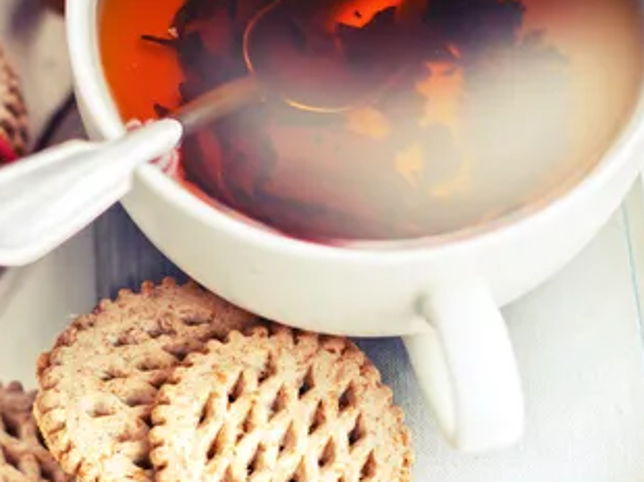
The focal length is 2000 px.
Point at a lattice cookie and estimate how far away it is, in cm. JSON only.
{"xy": [281, 447], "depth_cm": 45.8}
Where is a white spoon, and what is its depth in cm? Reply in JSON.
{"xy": [104, 169], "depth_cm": 41.1}
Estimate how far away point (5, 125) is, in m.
0.538
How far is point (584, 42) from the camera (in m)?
0.451
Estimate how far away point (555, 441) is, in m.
0.474
